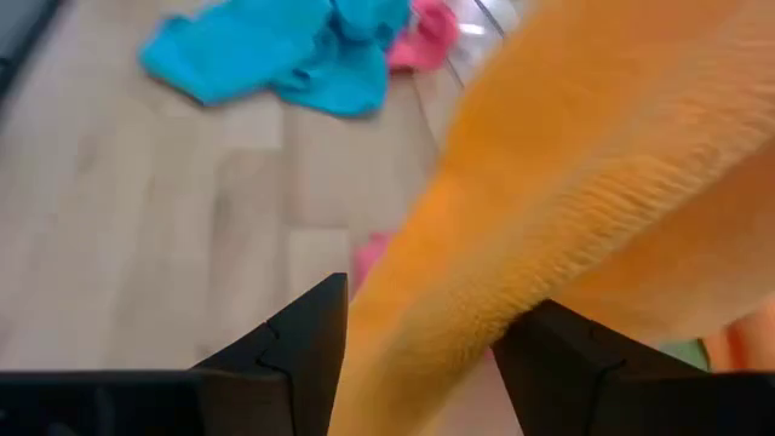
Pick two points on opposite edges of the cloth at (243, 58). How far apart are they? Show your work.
Physical size ≈ 21.1 cm
Edges: (139, 58), (384, 58)
Apparent size = 384 - 139 = 245 px
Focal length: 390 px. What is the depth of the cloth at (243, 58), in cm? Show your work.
Distance from the camera = focal length · physical size / apparent size = 390 · 21.1 / 245 = 33.6 cm
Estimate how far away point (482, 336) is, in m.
0.090
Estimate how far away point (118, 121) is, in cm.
29.6
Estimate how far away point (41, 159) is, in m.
0.262
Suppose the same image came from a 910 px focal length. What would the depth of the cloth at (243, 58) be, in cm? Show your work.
Distance from the camera = focal length · physical size / apparent size = 910 · 21.1 / 245 = 78.4 cm
